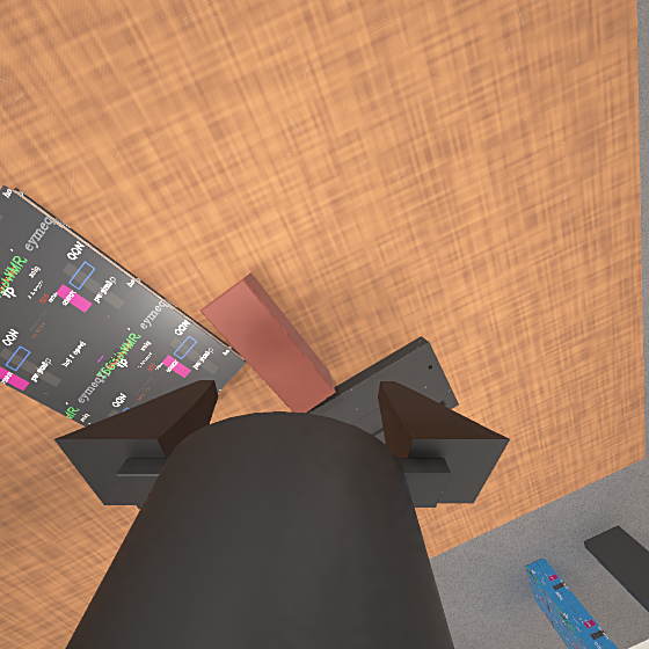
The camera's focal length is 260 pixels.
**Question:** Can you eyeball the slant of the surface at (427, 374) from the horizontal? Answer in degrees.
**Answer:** about 1 deg

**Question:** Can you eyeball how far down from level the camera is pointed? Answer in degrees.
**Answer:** about 71 deg

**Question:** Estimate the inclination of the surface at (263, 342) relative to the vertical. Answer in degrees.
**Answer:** about 90 deg

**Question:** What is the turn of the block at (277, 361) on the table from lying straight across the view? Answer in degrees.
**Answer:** about 55 deg

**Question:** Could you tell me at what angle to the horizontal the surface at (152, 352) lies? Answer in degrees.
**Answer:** about 0 deg

